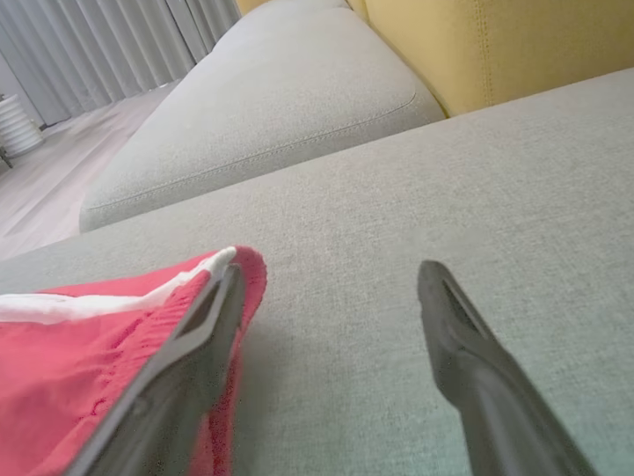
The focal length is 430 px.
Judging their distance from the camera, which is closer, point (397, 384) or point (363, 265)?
point (397, 384)

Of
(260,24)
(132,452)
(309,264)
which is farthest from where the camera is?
(260,24)

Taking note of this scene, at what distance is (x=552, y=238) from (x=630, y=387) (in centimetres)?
8.0

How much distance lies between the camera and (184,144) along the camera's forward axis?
2.077ft

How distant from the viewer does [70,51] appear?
11.464 ft

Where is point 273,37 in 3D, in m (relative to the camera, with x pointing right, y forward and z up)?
(-0.112, 1.139, 0.525)

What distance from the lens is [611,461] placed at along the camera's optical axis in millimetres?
126

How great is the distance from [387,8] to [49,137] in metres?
3.239

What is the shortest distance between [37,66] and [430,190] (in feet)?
14.001

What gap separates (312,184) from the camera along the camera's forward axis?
13.26 inches

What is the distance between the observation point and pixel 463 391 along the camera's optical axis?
7.6 centimetres

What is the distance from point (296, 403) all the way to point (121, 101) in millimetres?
4043

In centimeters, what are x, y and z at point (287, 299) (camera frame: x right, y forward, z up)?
(-1.5, 22.5, -3.2)

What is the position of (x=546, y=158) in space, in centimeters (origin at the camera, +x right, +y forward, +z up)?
(14.1, 26.2, 4.8)

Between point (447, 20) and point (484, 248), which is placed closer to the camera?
point (484, 248)

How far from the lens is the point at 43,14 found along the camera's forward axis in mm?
3340

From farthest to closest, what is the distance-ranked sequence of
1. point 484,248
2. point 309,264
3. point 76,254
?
point 76,254 > point 309,264 > point 484,248

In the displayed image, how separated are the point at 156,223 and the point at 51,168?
248.7 centimetres

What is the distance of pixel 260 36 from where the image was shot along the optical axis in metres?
1.225

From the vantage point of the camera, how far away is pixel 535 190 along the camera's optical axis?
23.8 centimetres

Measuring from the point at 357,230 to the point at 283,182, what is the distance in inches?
5.09

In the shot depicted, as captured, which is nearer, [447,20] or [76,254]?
[76,254]

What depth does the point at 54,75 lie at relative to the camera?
3.587m
